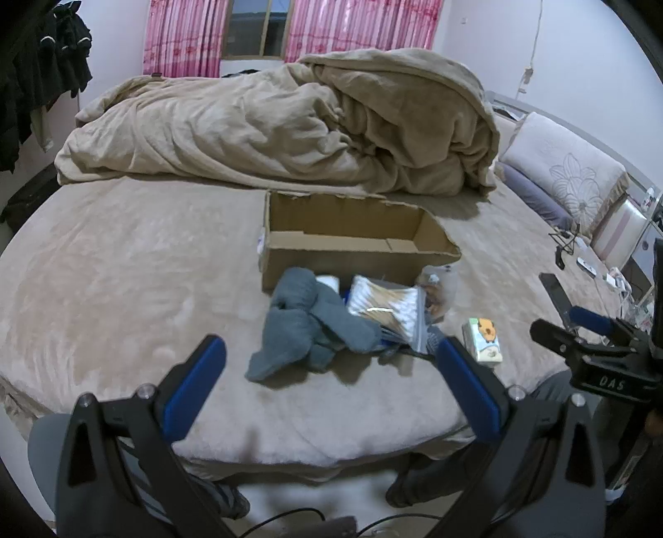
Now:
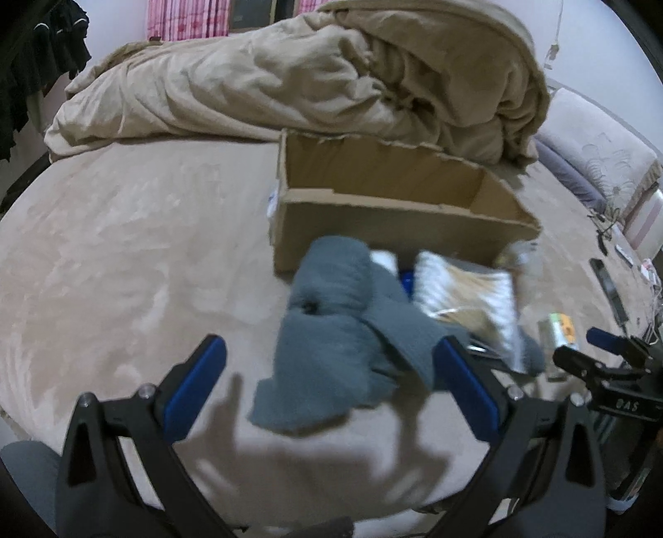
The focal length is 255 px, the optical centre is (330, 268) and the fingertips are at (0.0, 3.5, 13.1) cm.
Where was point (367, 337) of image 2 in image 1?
[312, 321]
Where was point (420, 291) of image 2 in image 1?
[350, 299]
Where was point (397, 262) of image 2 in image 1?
[339, 283]
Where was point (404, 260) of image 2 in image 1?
[346, 281]
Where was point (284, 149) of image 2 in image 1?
[268, 207]
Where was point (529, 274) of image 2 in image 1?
[443, 289]
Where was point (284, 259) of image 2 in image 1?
[268, 281]
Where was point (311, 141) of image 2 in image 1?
[288, 198]
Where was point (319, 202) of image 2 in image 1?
[288, 248]
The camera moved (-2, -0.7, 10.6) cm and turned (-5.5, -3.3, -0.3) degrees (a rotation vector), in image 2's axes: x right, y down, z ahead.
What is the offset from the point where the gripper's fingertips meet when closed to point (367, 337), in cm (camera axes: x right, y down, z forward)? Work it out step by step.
In image 1: (312, 321)
Lens distortion: small
With the camera's turn undone = (312, 321) rotated by (5.5, 3.3, 0.3) degrees = (327, 296)
Parallax in y = 296 − 337 = -41 px
Pixels from centre = 296 − 268 = 28 px
Depth = (focal length × move down − pixels from centre × move ahead) ÷ parallax = (255 × (-0.7) − 28 × 10.6) ÷ (-41) = (-178.5 − 296.8) ÷ (-41) = -475.3 ÷ (-41) = 11.6 cm
Right of the camera ≈ 1.8 cm
Down from the camera ≈ 3.3 cm
Offset = (right, down, depth) − fingertips = (1.8, 3.3, 11.6) − (0.0, 3.5, 13.1) = (1.8, -0.2, -1.5) cm
Is that point where the fingertips would close? yes
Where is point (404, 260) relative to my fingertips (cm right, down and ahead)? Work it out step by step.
In image 1: (346, 281)
Lens distortion: small
With the camera's turn undone = (346, 281) rotated by (5.5, 3.3, 0.3) degrees = (361, 257)
Parallax in x = 361 − 404 = -43 px
Pixels from centre = 361 − 330 = 31 px
Depth = (focal length × move right − pixels from centre × move ahead) ÷ parallax = (255 × (-2) − 31 × 10.6) ÷ (-43) = (-510 − 328.6) ÷ (-43) = -838.6 ÷ (-43) = 19.5 cm
Right of the camera = (x − centre x) × depth ÷ focal length = (404 − 330) × 19.5 ÷ 255 = 5.7 cm
Down from the camera = (y − centre y) × depth ÷ focal length = (260 − 268) × 19.5 ÷ 255 = -0.6 cm
Offset = (right, down, depth) − fingertips = (5.7, -0.6, 19.5) − (0.0, 3.5, 13.1) = (5.7, -4.1, 6.4) cm
Is that point where the fingertips would close? no
